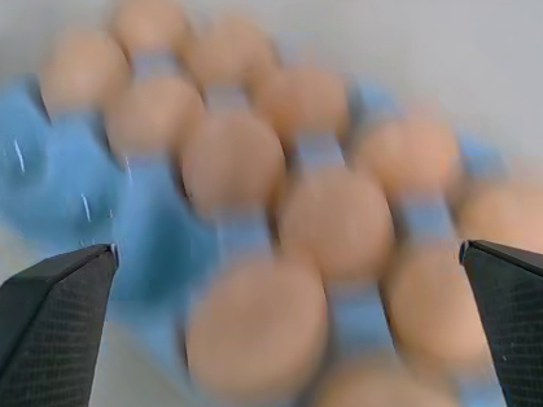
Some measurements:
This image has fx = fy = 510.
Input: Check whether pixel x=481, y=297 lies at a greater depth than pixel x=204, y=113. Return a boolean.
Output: False
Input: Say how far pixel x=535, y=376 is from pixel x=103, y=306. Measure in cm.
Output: 7.4 centimetres.
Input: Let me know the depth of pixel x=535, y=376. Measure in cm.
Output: 7.6 centimetres.
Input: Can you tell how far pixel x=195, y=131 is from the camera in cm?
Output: 19.0 centimetres.
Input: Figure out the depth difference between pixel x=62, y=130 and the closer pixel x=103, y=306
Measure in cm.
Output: 10.7 centimetres.
